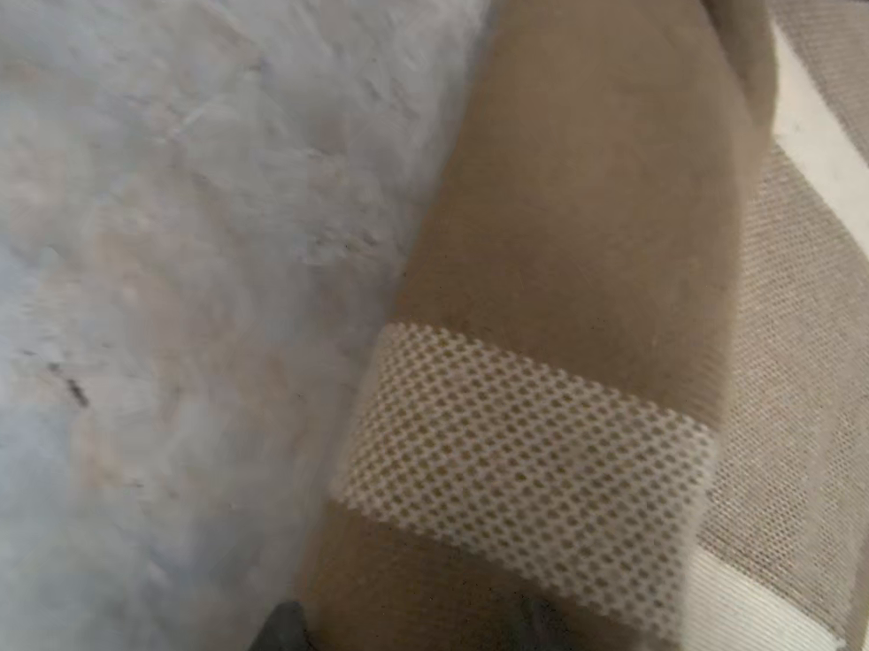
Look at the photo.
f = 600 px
<question>Distance, please: fingertips to the cloth at pixel (638, 248). Tell me briefly.</question>
<answer>From the end effector fingertips to the cloth at pixel (638, 248) it is 7.4 cm.</answer>
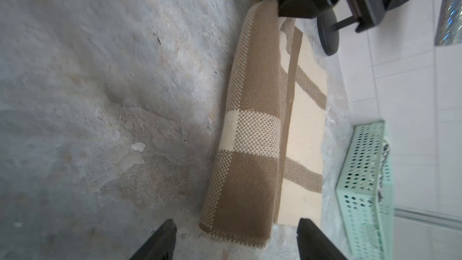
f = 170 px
<question>Distance, please: fingertips to the cloth at pixel (267, 174). Tell me briefly.</question>
<answer>From the end effector fingertips to the cloth at pixel (267, 174) it is 4.8 cm.</answer>
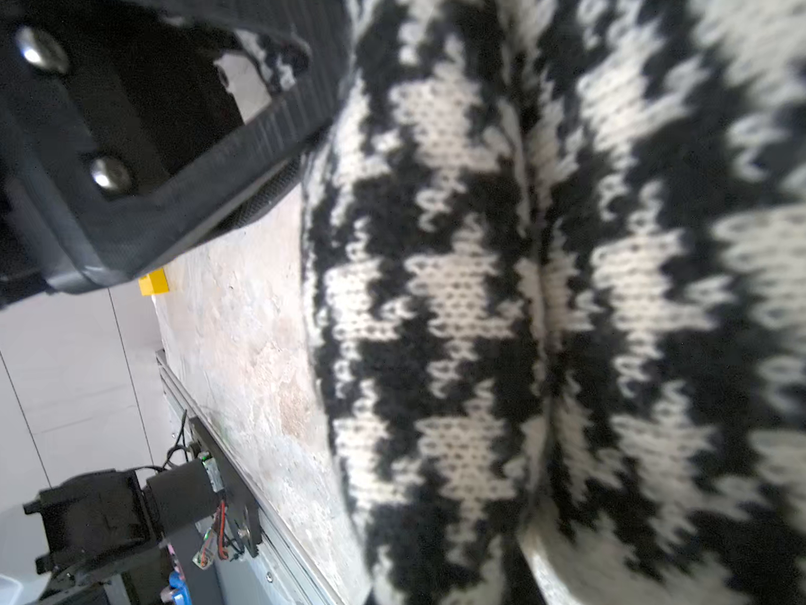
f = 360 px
<question>Distance, please: fingertips to the cloth at pixel (641, 237). Tell me briefly.</question>
<answer>From the end effector fingertips to the cloth at pixel (641, 237) it is 7.9 cm.</answer>
